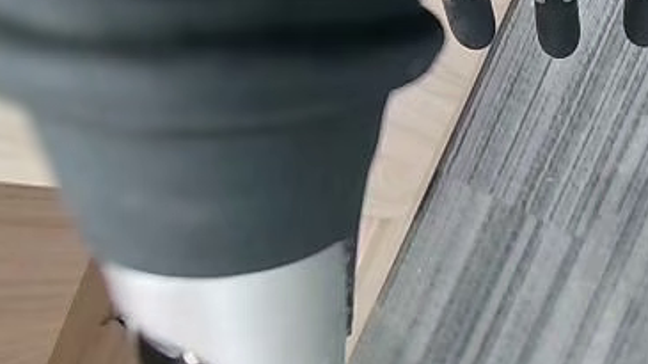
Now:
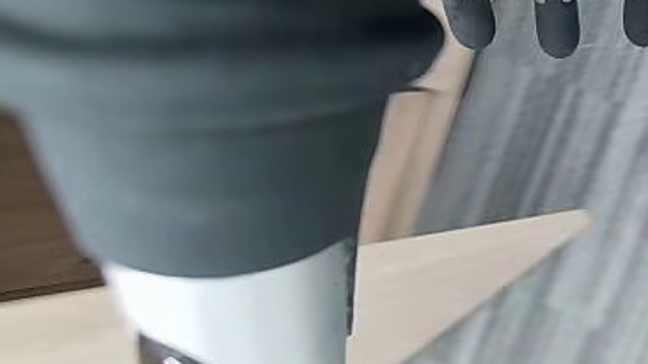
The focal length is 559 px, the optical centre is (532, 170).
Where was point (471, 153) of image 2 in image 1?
[425, 275]
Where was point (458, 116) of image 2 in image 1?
[414, 235]
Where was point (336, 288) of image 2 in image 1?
on the gripper
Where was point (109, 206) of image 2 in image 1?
on the gripper
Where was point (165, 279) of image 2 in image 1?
on the gripper
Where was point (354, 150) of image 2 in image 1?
on the gripper
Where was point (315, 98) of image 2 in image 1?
on the gripper
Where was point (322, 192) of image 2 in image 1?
on the gripper
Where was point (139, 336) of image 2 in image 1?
on the gripper
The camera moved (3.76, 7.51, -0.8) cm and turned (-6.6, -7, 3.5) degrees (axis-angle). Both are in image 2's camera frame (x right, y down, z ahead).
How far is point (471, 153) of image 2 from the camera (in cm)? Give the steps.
Match in image 1: (425, 275)
Lens distortion: small
With the camera's turn undone = (425, 275) rotated by (6.6, 7, -3.5) degrees = (500, 212)
Shift in y = 212 - 153 = 59 px
Pixels from centre = 212 - 170 = 42 px
Depth = (focal length · move down - pixels from centre · move ahead) / shift = (559 · 7.51 - 42 · (-0.8)) / 59 = (4198.09 - (-33.6)) / 59 = 4231.69 / 59 = 71.7 cm
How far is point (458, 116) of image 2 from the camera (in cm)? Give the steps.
Match in image 1: (414, 235)
Lens distortion: small
With the camera's turn undone = (414, 235) rotated by (6.6, 7, -3.5) degrees = (487, 175)
Shift in y = 175 - 116 = 59 px
Pixels from centre = 175 - 170 = 5 px
Depth = (focal length · move down - pixels from centre · move ahead) / shift = (559 · 7.51 - 5 · (-0.8)) / 59 = (4198.09 - (-4)) / 59 = 4202.09 / 59 = 71.2 cm
